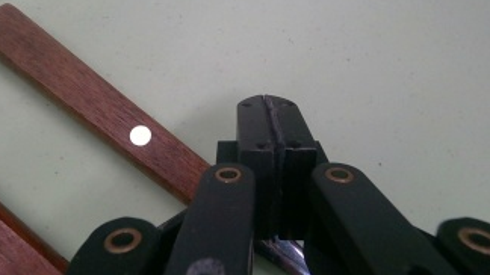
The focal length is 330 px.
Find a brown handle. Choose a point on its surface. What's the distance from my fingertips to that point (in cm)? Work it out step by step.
Where the fingertips would meet: pixel (258, 125), depth ≈ 11.2 cm
Brown handle: pixel (9, 37), depth ≈ 9.9 cm
Ahead = object depth − fingertip depth = 9.9 − 11.2 = -1.3 cm
Right of the fingertips ≈ -7.7 cm
Down from the fingertips ≈ -2.7 cm
Straight-line distance = √(ahead² + right² + down²) = √((-1.3)² + (-7.7)² + (-2.7)²) = 8.3 cm
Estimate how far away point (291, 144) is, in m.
0.076
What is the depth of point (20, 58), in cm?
9.8
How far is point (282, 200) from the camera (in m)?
0.077
